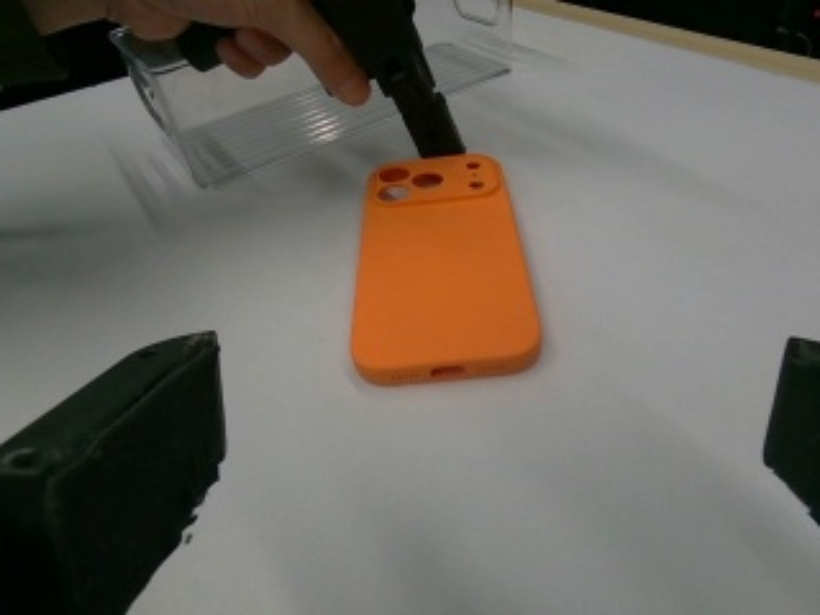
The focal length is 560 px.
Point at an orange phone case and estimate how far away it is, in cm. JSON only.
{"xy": [447, 321], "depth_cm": 21.9}
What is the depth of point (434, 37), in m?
0.426
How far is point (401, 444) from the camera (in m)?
0.196
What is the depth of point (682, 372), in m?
0.206
